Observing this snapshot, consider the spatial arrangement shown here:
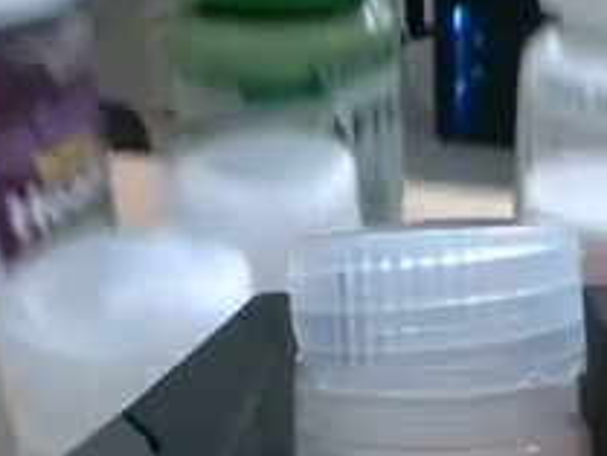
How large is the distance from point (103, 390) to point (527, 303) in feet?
0.155

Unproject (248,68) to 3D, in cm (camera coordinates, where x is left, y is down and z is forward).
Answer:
(1.0, -3.0, 17.3)

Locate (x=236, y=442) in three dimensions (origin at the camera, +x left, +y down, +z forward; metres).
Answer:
(0.005, 0.016, 0.072)

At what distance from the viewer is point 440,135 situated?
2.774 meters

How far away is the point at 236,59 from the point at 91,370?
83 mm

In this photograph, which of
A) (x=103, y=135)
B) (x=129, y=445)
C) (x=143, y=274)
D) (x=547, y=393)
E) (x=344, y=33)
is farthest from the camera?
(x=344, y=33)

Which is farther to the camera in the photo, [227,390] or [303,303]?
[303,303]

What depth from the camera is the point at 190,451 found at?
6.9 cm

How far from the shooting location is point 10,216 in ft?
0.431

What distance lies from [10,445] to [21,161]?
0.042 m

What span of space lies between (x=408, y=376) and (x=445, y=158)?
256.6cm

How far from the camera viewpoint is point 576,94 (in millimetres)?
158

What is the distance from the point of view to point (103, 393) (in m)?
0.106

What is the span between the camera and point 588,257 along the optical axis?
12.1 centimetres

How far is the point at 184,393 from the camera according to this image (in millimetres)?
79

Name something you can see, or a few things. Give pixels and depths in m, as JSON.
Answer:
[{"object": "white ribbed cap", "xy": [431, 332], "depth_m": 0.094}]

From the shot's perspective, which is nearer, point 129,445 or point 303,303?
point 129,445

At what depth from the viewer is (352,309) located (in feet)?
0.315
